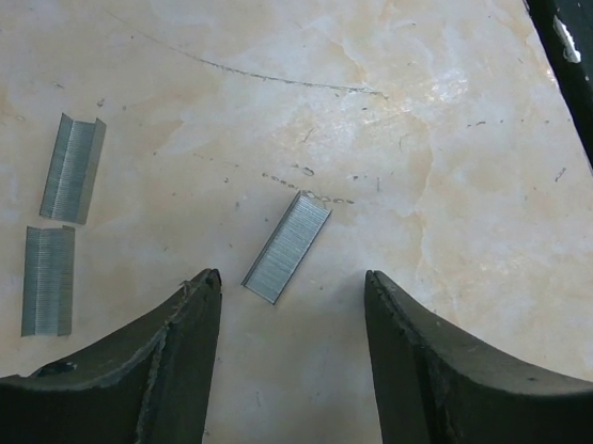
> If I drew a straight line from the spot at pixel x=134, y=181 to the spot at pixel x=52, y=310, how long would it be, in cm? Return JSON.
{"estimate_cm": 5.1}
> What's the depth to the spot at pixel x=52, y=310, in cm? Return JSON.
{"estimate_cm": 15.3}
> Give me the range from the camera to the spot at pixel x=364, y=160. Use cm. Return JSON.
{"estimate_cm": 15.9}
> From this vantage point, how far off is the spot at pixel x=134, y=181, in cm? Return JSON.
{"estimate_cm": 15.9}
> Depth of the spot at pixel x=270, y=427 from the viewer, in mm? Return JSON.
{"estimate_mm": 148}
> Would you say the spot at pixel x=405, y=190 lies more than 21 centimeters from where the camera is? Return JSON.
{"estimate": false}
